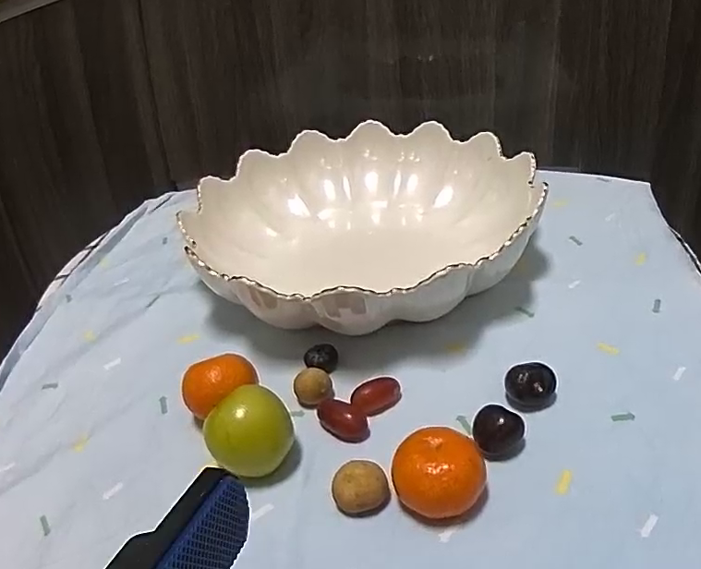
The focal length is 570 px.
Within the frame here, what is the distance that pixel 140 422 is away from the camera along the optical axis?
0.341 m

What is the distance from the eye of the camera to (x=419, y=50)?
66.1 cm

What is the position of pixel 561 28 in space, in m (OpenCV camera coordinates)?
(0.240, -0.316, 0.608)

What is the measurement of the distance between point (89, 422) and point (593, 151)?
2.149 ft

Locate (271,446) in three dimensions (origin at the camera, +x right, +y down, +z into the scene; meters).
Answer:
(-0.043, 0.081, 0.282)

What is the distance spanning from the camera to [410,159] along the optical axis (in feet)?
1.746

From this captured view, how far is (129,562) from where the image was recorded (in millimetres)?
79

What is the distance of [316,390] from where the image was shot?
1.094 ft

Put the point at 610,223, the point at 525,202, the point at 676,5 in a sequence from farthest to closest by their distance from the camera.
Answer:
1. the point at 676,5
2. the point at 610,223
3. the point at 525,202

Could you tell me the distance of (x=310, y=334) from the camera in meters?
0.397

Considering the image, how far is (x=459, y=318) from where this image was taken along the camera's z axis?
38.9 cm

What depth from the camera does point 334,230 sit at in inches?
20.26

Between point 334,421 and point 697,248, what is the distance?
678 millimetres

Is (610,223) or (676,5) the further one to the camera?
(676,5)

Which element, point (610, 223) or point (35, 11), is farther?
point (35, 11)

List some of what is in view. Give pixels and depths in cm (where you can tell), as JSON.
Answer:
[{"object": "empty bowl", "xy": [290, 284]}, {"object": "green apple", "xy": [248, 432], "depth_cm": 27.9}]

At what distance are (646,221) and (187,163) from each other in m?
0.627

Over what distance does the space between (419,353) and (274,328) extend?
0.357 feet
